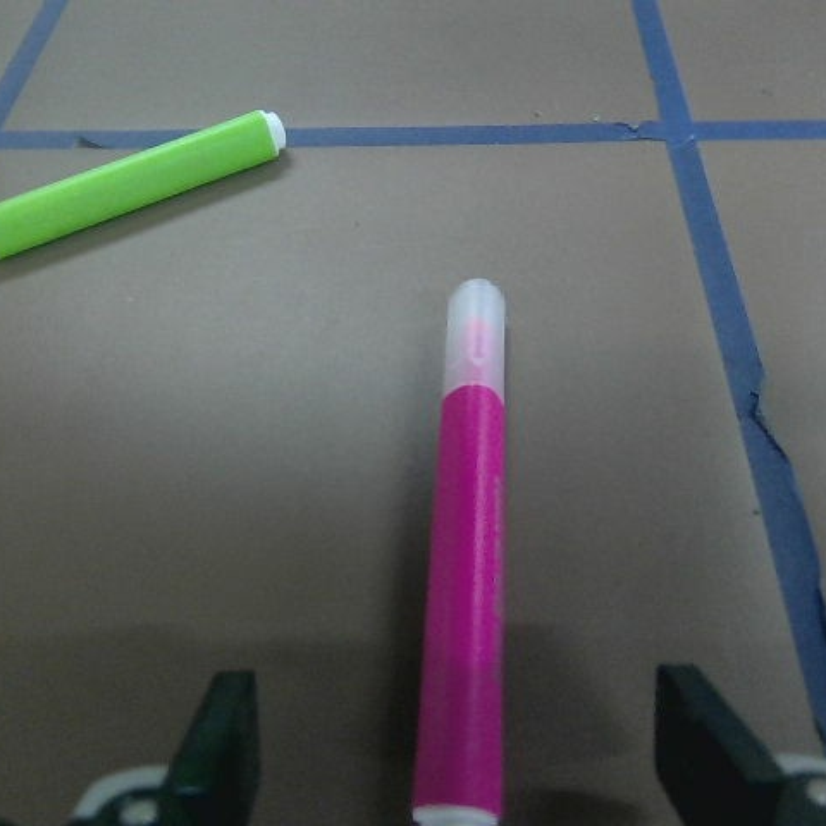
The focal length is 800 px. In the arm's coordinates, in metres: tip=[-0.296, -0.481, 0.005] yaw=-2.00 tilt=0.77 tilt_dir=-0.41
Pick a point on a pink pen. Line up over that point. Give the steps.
Pink pen: at (456, 773)
Spot straight below the gripper: (452, 701)
Offset right in the image ~ 0.000 m
Offset up in the image ~ -0.015 m
Image right, in the arm's axes = (cos(yaw), sin(yaw)) = (cos(-2.00), sin(-2.00)) = (-0.416, -0.909)
Image up, in the arm's axes = (-sin(yaw), cos(yaw)) = (0.909, -0.416)
Move = offset right * image right + offset up * image up = 0.000 * (-0.416, -0.909) + (-0.015) * (0.909, -0.416) = (-0.014, 0.006) m
Goal = tip + move = (-0.296, -0.481) + (-0.014, 0.006) = (-0.310, -0.475) m
Length of the move = sqrt((-0.014)**2 + 0.006**2) = 0.015 m
Lined up already (within 0.02 m)? 0.015 < 0.02, so yes
